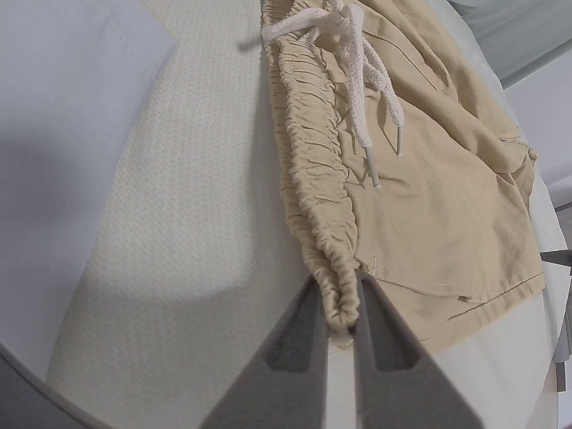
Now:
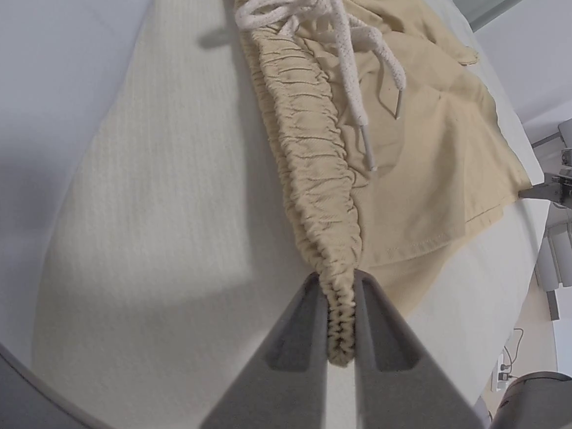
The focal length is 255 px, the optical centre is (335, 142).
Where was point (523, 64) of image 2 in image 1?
[552, 125]
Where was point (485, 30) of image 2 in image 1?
[515, 88]
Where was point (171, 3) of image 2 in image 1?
[170, 101]
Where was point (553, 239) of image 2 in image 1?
[569, 310]
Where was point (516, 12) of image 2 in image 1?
[547, 71]
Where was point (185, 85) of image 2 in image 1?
[177, 243]
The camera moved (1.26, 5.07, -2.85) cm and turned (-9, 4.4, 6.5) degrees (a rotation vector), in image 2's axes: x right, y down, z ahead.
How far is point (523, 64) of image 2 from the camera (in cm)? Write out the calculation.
Same point in image 1: (552, 125)
Lens distortion: too large to triangulate
Depth ≈ 172.8 cm
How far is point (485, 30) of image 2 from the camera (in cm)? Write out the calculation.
Same point in image 1: (515, 88)
Lens distortion: too large to triangulate
Depth ≈ 183.8 cm
